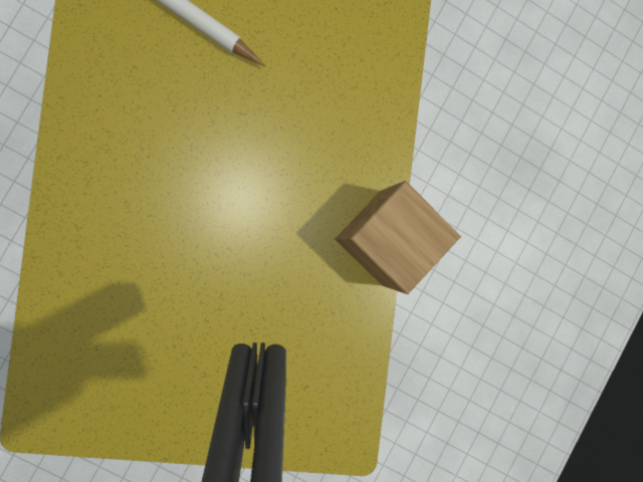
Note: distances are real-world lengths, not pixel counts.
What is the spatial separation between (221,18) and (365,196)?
0.125 meters

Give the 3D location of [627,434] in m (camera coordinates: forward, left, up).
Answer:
(0.431, -0.308, -0.196)

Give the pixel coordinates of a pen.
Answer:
(211,28)

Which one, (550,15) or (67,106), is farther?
(550,15)

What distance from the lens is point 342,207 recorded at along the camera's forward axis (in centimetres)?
22.6

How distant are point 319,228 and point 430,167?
0.073 meters

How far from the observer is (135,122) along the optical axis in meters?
0.206

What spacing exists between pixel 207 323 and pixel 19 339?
0.097 metres

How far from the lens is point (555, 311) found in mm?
249

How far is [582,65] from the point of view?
0.252 metres

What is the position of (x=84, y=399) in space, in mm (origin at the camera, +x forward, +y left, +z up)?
(201, 125, -84)

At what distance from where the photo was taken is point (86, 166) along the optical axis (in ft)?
0.661

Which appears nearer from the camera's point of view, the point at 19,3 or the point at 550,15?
the point at 19,3

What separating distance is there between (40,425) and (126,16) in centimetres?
22.1

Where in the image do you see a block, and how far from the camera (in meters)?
[398, 237], 0.191 meters

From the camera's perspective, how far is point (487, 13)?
0.792 ft

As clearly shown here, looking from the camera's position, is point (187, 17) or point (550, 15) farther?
point (550, 15)

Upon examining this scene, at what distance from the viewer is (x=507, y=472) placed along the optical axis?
24.3 cm

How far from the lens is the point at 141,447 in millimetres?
206
